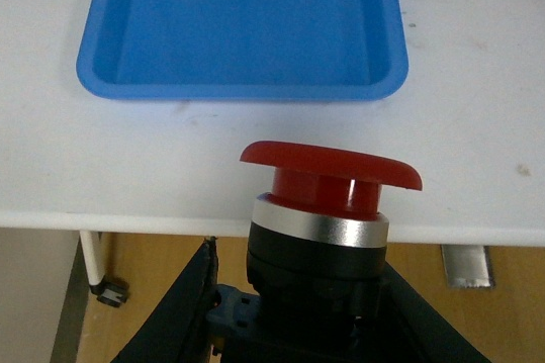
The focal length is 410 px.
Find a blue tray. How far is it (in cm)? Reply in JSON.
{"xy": [268, 21], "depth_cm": 37.7}
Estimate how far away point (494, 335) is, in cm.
90.3
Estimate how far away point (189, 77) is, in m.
0.36
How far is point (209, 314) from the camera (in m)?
0.08
